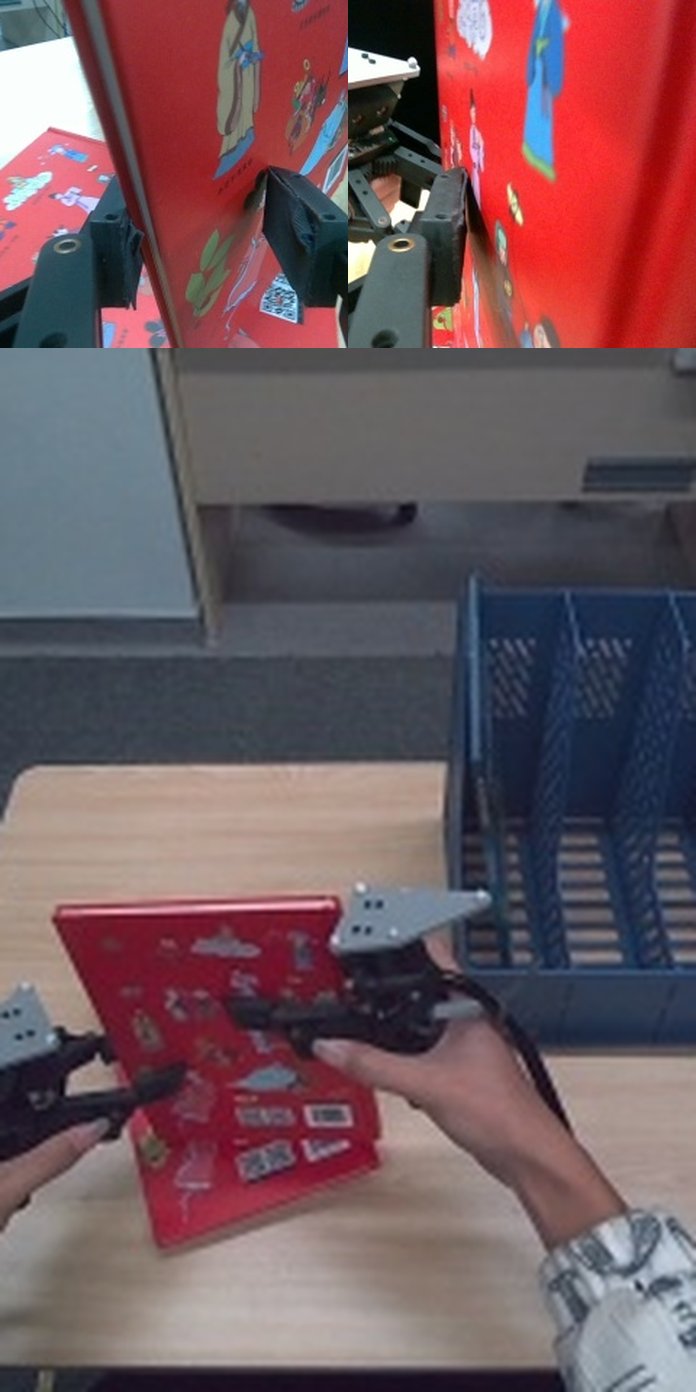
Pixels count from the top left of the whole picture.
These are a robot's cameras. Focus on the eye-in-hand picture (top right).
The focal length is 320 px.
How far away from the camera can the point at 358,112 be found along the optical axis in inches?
7.20

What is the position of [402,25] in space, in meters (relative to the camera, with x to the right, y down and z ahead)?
(-0.385, -0.480, 0.972)

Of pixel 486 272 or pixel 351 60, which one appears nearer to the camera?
pixel 486 272

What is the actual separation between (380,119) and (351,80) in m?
0.04

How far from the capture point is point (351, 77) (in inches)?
6.77

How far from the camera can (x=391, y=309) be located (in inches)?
2.26

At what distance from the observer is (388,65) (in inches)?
7.64

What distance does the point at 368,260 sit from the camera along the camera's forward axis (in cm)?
33.6

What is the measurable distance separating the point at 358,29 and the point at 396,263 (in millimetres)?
1079

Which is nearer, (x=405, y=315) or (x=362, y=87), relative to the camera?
(x=405, y=315)

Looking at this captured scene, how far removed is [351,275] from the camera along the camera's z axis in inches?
12.62

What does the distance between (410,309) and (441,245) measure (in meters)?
0.03

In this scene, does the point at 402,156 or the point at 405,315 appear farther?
the point at 402,156

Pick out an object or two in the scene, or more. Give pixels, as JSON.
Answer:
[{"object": "red cover", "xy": [628, 174]}]

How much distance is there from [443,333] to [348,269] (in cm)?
14.7

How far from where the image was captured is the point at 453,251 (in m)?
0.09

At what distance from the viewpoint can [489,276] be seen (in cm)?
10.7

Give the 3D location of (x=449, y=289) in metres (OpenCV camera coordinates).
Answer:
(-0.021, 0.033, 0.088)
